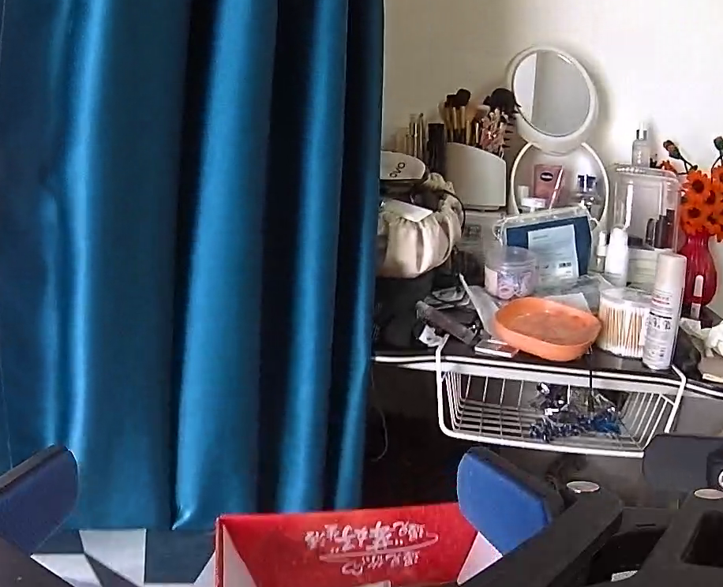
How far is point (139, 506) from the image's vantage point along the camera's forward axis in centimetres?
68.9

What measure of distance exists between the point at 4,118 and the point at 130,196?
0.147m

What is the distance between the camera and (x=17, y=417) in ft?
1.959

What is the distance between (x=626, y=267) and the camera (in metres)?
0.969

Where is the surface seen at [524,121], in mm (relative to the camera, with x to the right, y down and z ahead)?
(324, -332, 1086)

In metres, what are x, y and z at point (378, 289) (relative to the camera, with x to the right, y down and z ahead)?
(0.023, -0.006, 0.806)

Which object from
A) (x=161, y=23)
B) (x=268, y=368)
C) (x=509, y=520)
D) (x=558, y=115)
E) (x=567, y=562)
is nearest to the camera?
(x=567, y=562)

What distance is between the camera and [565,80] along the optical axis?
1.077 meters

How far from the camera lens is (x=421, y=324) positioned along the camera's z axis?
2.548ft

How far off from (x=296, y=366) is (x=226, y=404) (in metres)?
0.098

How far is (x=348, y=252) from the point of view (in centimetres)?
73.0

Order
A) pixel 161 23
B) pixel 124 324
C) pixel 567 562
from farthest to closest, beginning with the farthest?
pixel 124 324 → pixel 161 23 → pixel 567 562

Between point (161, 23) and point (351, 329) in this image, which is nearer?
point (161, 23)

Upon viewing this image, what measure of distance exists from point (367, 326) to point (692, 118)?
91.4 cm

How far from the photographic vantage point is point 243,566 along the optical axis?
1.864 feet

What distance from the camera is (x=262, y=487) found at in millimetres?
763

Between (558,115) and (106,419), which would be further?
(558,115)

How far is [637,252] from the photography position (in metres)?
1.036

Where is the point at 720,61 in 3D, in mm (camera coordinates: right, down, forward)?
(825, -514, 1070)

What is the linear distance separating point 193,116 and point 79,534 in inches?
21.79

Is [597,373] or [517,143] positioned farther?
[517,143]

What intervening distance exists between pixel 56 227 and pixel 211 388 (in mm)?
254

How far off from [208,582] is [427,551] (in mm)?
260
